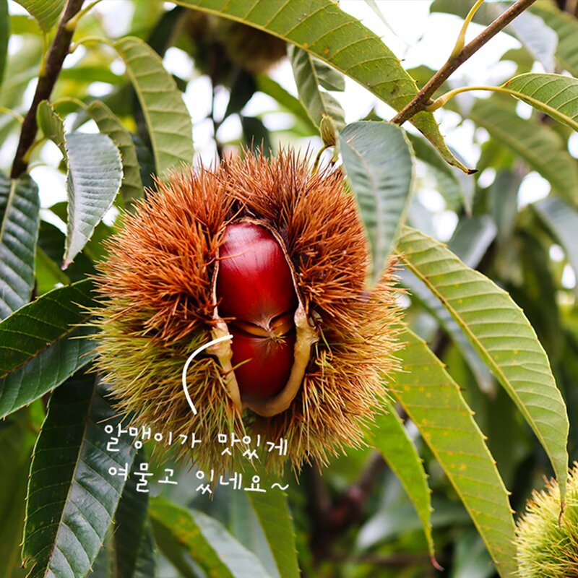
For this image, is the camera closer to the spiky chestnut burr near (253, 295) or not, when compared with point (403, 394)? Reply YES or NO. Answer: YES.
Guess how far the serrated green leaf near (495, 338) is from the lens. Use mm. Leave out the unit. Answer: 325
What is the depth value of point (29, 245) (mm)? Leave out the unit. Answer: 329
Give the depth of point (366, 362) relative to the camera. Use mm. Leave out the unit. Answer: 283
